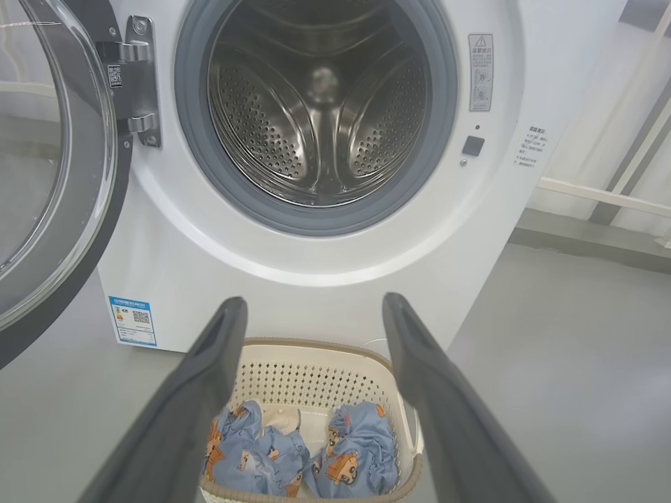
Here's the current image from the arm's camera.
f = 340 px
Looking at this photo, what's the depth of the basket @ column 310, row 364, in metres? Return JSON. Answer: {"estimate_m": 0.550}
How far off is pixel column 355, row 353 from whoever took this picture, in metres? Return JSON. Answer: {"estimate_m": 0.545}
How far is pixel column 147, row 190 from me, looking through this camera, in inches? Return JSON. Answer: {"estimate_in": 16.6}
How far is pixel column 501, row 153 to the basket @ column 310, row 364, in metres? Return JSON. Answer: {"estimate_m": 0.401}
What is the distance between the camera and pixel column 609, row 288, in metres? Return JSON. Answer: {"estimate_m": 1.111}
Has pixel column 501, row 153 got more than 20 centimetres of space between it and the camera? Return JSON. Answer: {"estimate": true}
